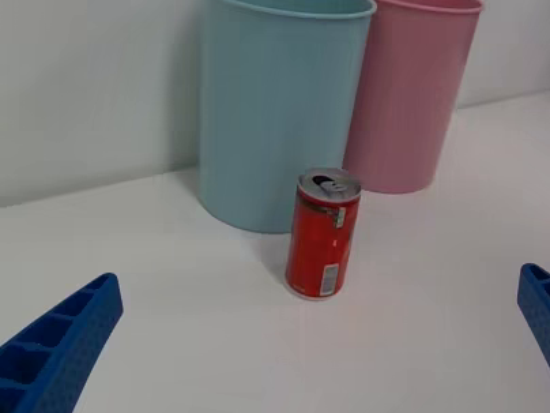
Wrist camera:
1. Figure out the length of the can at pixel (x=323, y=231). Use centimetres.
10.5 cm.
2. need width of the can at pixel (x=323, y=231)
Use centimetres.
4.7 cm.
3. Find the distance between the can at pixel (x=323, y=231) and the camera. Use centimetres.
40.6 cm.
